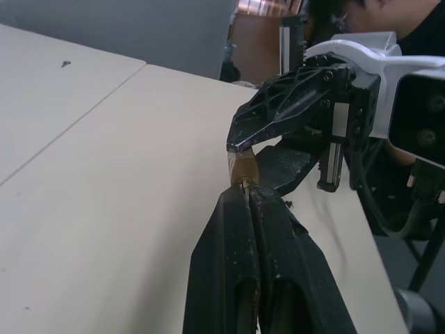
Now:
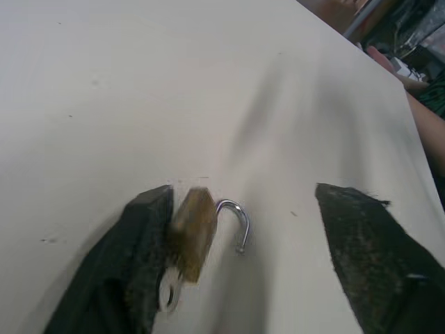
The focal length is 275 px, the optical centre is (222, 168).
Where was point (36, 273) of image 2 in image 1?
out of view
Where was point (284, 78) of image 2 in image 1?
[219, 165]
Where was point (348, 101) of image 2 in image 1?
hidden
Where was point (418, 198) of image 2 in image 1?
[339, 210]
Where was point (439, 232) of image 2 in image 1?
[358, 230]
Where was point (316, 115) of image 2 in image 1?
hidden
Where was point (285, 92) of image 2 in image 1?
[222, 177]
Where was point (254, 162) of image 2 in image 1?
hidden
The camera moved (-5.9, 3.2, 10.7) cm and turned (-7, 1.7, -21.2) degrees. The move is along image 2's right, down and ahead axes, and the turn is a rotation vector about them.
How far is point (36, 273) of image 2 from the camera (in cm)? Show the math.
Same point in image 1: out of view, so can't triangulate
Depth ≈ 7.9 cm
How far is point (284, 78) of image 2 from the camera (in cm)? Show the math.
Same point in image 1: (219, 165)
Lens distortion: small
Without the rotation = (219, 165) rotated by (7, -1.7, 21.2) degrees = (218, 130)
Disparity in x = 218 - 284 = -66 px
Pixels from centre = 218 - 222 = -4 px
Depth = (focal length * move right - pixels from centre * move ahead) / disparity = (275 * (-5.9) - (-4) * 10.7) / (-66) = (-1622.5 - (-42.8)) / (-66) = -1579.7 / (-66) = 23.9 cm
